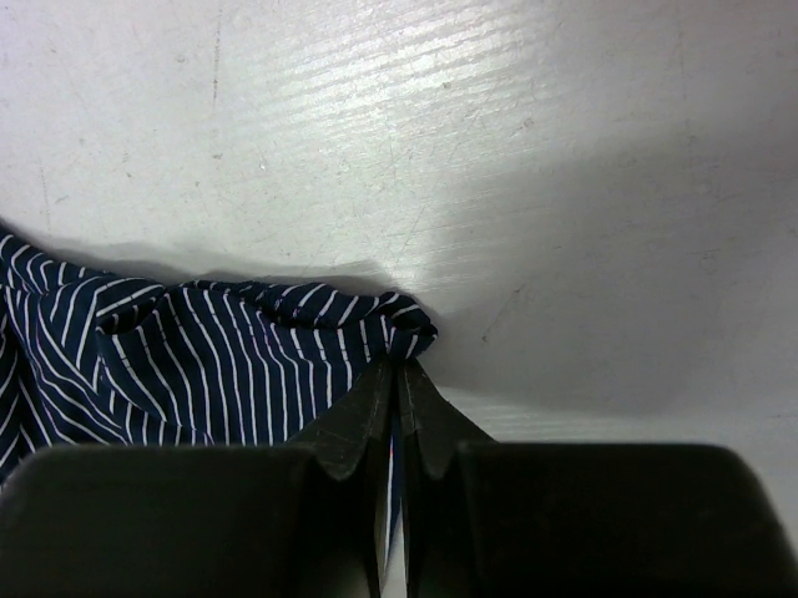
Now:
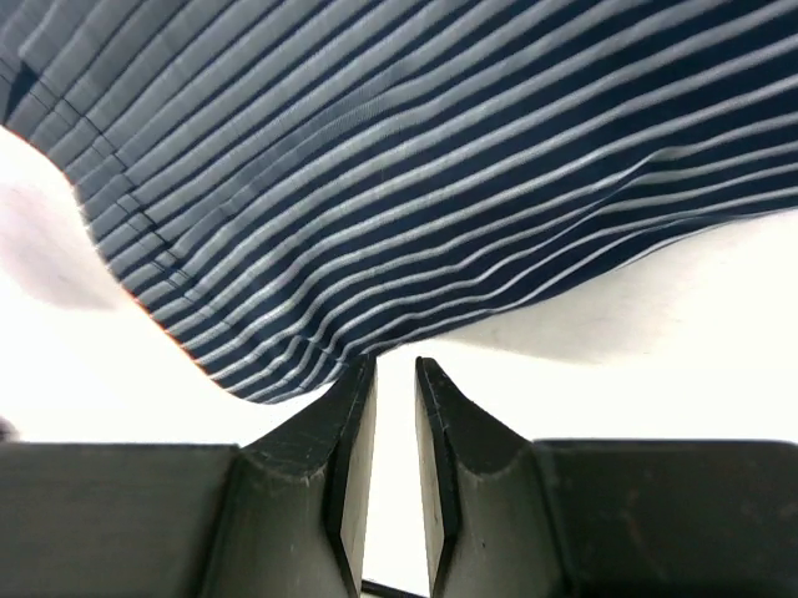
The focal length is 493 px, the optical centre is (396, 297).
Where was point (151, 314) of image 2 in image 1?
out of view
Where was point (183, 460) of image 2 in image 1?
on the gripper
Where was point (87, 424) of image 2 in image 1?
out of view
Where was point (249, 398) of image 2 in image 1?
out of view
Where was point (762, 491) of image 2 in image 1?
on the gripper
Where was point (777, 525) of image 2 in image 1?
on the gripper
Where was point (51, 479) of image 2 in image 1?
on the gripper
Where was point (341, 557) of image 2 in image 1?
on the gripper
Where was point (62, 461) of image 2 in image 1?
on the gripper
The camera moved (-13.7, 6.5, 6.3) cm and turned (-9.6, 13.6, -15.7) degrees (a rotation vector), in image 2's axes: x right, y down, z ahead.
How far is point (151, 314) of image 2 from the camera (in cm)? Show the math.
Match in image 1: out of view, so can't triangulate
Depth by eye ≈ 15.5 cm
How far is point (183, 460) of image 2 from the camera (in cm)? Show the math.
Match in image 1: it moves with the camera, so can't triangulate
Depth by eye ≈ 3.3 cm
